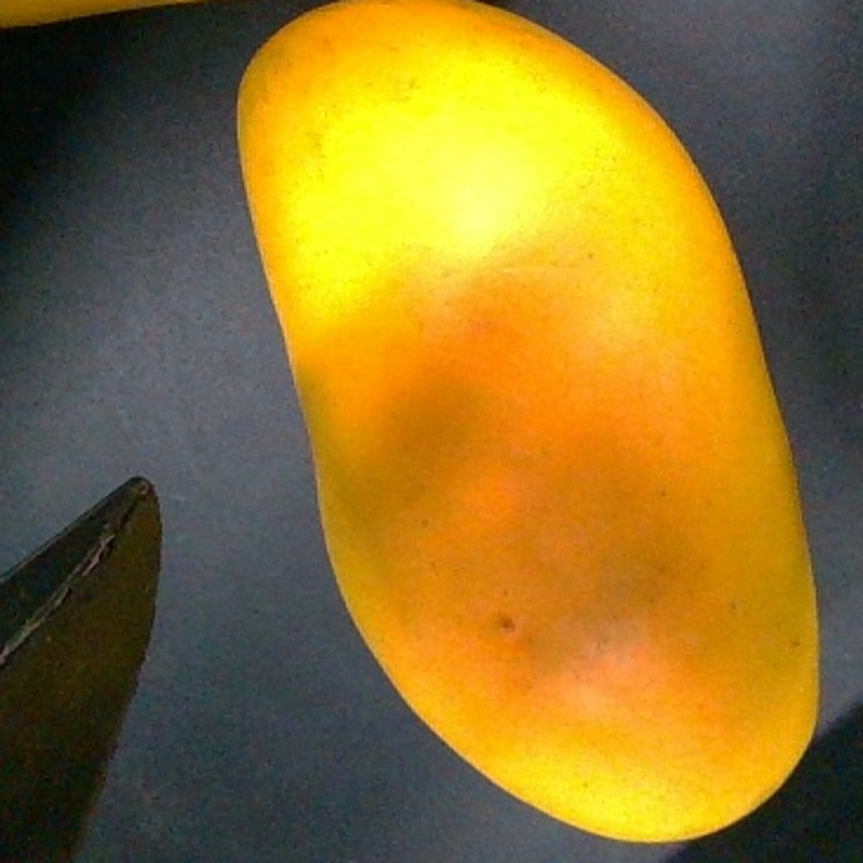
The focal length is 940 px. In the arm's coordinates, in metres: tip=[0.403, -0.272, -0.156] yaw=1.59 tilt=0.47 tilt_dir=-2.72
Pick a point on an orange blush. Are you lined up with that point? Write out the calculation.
Orange blush: pixel (525, 405)
Going straight down, the gripper lands at: (544, 508)
Error right in the picture ≈ -0.003 m
Error up in the picture ≈ 0.012 m
Picture right, in the arm's axes = (cos(yaw), sin(yaw)) = (cos(1.59), sin(1.59)) = (-0.019, 1.000)
Picture up, in the arm's axes = (-sin(yaw), cos(yaw)) = (-1.000, -0.019)
Move = error right × picture right + error up × picture up = -0.003 × (-0.019, 1.000) + 0.012 × (-1.000, -0.019) = (-0.012, -0.003) m
Goal = tip + move = (0.403, -0.272) + (-0.012, -0.003) = (0.391, -0.275) m
Length of the move = √((-0.012)² + (-0.003)²) = 0.012 m
Lined up (within 0.02 m)? 0.012 < 0.02, so yes
